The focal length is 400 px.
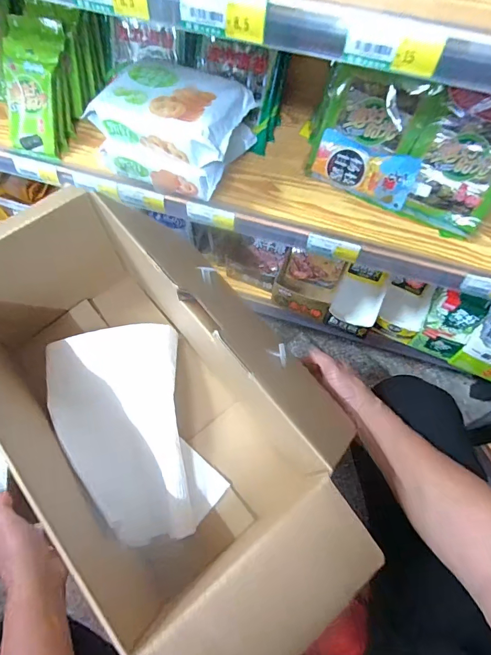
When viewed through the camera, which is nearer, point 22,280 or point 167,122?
point 22,280

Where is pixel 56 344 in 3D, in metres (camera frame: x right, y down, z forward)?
(-0.224, 0.020, 0.478)

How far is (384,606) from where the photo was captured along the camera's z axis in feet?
1.38

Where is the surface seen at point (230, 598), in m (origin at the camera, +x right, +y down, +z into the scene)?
(-0.011, 0.193, 0.287)

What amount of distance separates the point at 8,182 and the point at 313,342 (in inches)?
30.05

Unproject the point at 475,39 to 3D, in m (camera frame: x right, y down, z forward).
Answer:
(0.185, -0.232, 0.324)

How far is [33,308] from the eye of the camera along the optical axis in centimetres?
48.7

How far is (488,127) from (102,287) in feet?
1.80

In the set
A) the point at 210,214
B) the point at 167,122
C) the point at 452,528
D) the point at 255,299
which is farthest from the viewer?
the point at 255,299

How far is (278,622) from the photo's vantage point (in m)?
0.30

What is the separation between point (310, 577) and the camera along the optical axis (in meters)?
0.30

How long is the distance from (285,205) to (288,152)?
10.1 centimetres

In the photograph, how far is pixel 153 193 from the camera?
0.64 metres

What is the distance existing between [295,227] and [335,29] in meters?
0.29

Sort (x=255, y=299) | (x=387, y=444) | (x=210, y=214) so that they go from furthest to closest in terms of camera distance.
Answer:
(x=255, y=299)
(x=210, y=214)
(x=387, y=444)

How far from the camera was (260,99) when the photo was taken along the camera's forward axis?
619mm

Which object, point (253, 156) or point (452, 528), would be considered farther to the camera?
point (253, 156)

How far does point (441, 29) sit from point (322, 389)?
36.3 centimetres

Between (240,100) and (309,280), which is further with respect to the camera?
(309,280)

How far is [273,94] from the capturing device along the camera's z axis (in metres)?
0.62

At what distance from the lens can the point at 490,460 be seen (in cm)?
74.4

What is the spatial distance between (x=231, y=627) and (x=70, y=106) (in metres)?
0.74

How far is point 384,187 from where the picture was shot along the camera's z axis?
59.0 centimetres
